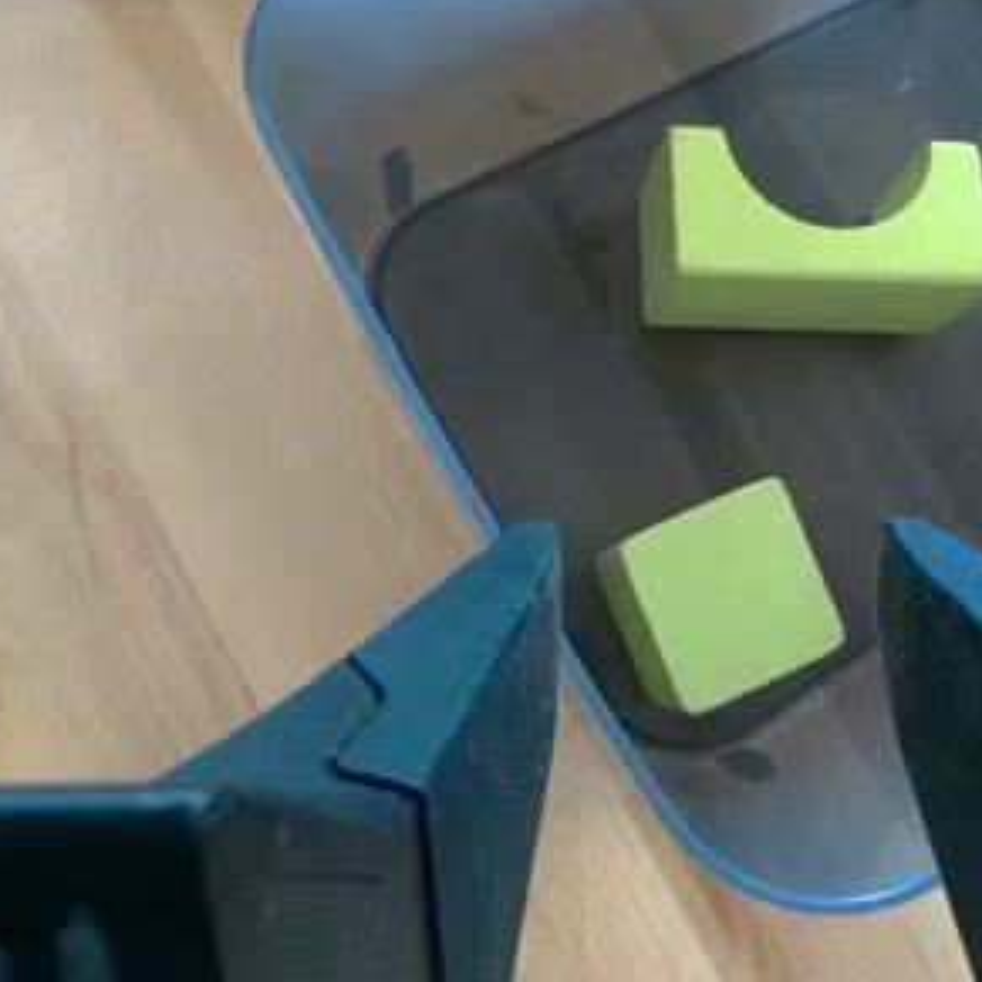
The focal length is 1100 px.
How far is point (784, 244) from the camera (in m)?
0.20
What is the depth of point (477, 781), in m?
0.07
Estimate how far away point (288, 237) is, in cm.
21.0
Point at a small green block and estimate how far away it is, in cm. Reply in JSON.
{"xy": [723, 609], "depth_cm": 17.8}
